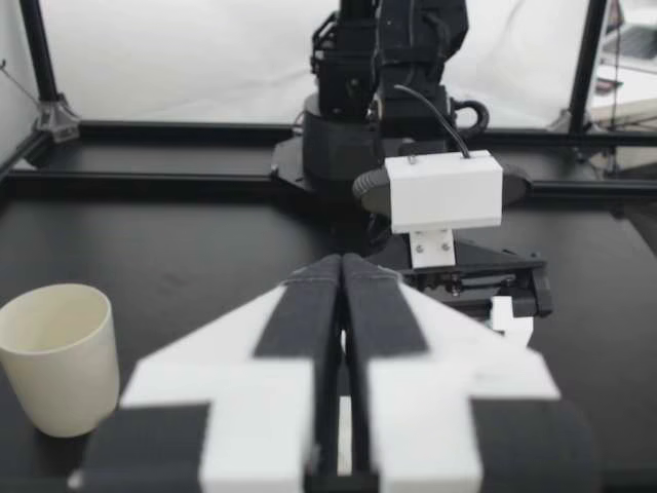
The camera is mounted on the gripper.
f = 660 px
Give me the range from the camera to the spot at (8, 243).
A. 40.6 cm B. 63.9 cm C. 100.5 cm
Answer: B
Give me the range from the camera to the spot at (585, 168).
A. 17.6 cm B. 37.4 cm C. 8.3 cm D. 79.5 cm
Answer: D
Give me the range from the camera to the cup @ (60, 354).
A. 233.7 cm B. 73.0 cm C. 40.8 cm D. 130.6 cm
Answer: C
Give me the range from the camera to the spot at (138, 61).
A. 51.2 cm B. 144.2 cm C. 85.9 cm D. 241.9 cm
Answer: C
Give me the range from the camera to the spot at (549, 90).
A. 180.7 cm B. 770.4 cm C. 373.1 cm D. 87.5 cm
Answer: D
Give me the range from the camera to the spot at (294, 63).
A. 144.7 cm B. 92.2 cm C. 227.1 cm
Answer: B
